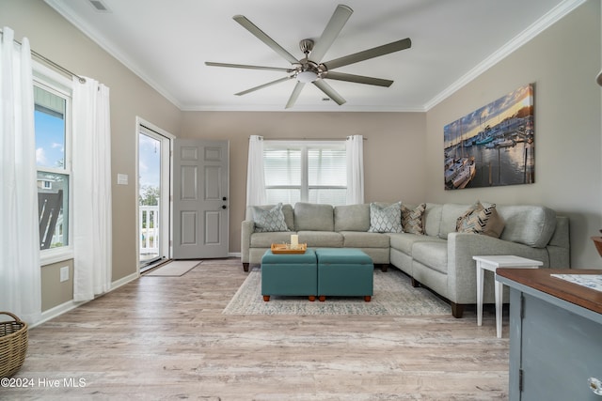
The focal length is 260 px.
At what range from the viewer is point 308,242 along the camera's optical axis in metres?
3.74

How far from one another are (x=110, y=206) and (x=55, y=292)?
2.92ft

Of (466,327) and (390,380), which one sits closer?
(390,380)

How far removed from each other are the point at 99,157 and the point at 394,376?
3.10 metres

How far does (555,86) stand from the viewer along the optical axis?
7.62 ft

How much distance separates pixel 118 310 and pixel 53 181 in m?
1.31

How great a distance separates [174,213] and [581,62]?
16.9 feet

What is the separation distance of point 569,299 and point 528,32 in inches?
122

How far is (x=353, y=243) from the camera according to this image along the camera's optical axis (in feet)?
12.3

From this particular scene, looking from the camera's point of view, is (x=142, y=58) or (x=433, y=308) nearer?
(x=433, y=308)

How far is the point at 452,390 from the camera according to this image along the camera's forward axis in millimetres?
1346

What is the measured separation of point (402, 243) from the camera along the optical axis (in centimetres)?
332

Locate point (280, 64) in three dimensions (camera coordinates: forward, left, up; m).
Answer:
(3.26, 0.26, 1.74)

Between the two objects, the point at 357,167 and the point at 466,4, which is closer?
the point at 466,4

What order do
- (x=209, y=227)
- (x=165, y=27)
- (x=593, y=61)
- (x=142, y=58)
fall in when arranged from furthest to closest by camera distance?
(x=209, y=227) > (x=142, y=58) > (x=165, y=27) > (x=593, y=61)

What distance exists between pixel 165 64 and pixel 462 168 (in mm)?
4199

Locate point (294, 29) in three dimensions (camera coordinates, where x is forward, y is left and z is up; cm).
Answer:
(253, 6, 170)

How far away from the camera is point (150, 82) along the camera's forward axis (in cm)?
362

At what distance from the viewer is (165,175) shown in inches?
170

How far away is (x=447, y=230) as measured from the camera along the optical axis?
10.7 feet

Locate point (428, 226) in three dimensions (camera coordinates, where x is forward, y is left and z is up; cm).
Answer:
(372, -185, -38)

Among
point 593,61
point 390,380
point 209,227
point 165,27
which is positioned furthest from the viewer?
point 209,227

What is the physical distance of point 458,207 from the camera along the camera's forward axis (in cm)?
320
